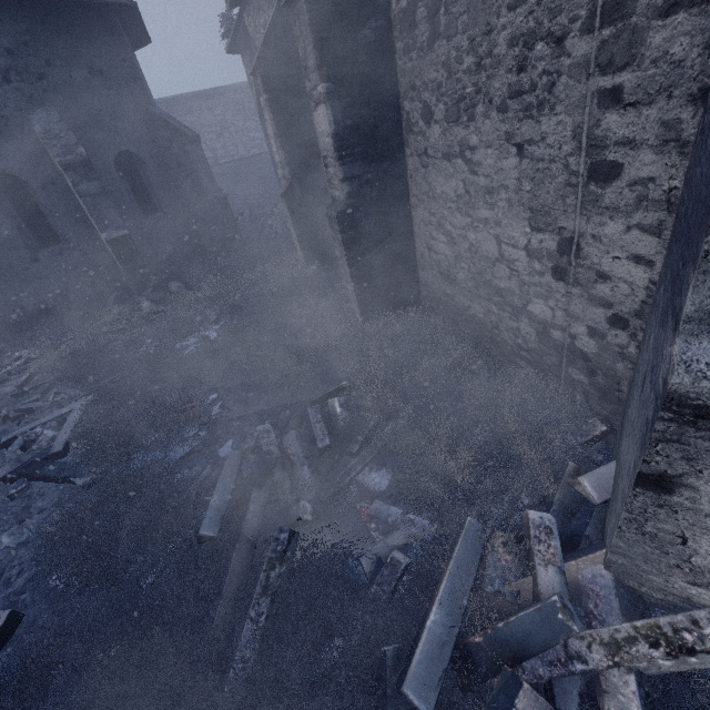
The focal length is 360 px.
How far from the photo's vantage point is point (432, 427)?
14.8 ft

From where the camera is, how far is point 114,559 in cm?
349

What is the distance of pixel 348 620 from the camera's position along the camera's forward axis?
8.79 ft

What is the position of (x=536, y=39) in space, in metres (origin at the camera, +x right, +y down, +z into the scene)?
(1.48, -2.57, 2.89)

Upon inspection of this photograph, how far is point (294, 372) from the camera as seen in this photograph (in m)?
5.78

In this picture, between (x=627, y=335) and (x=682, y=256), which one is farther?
(x=627, y=335)

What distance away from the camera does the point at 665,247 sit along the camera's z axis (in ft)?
8.48

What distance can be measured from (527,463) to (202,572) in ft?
10.5

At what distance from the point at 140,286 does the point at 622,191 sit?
1109 centimetres

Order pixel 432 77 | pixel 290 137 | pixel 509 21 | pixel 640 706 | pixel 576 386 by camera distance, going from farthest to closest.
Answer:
pixel 290 137 > pixel 432 77 > pixel 576 386 > pixel 509 21 > pixel 640 706

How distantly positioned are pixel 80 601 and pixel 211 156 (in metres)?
37.8

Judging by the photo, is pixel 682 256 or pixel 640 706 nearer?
pixel 682 256

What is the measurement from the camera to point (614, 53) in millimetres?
2439

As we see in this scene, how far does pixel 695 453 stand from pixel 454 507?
184cm

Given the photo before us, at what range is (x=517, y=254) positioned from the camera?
3.95m

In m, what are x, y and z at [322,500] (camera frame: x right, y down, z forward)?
(-0.33, 1.48, 3.60)

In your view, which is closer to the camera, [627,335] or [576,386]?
[627,335]

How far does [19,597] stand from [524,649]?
15.8 ft

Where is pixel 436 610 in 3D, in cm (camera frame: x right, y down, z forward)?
(56, 177, 246)

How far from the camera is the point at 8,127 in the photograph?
864 cm

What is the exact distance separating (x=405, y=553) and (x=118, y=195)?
12.3 m

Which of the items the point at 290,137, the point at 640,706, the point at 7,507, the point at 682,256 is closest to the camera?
the point at 682,256

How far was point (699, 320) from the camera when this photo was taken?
1437mm
